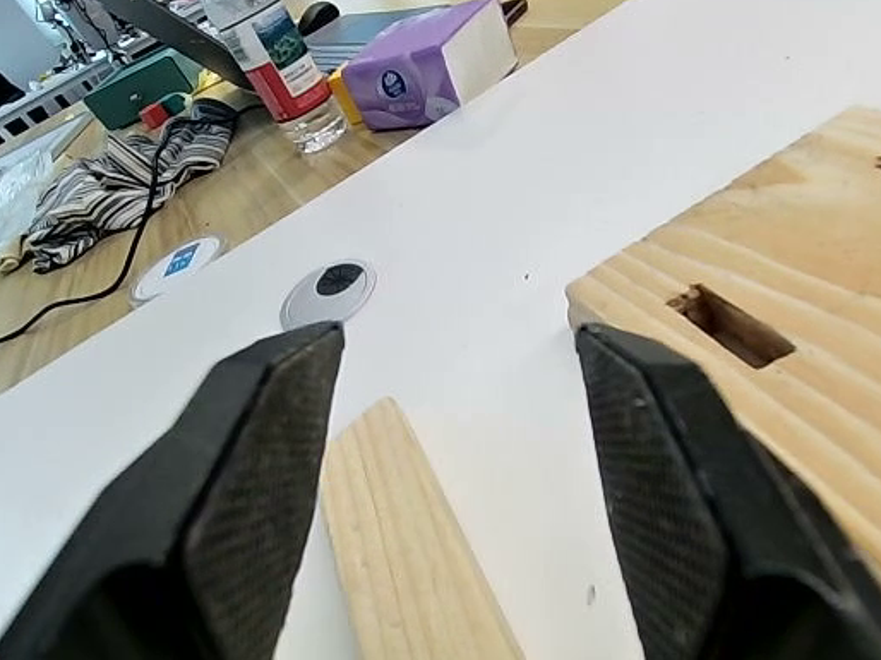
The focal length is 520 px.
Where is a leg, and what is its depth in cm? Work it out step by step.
Position in the image: (405, 540)
Endpoints: (342, 584), (460, 526)
Span in the image = √((460 - 342)² + (584 - 526)²) = 131 px
True span ≈ 3.8 cm
Depth = focal length · true span / span in the image = 520 · 3.8 / 131 = 15.1 cm
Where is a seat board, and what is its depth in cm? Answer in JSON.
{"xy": [842, 335], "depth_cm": 12.5}
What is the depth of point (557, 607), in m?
0.130
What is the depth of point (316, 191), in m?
0.432
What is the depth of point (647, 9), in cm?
39.0
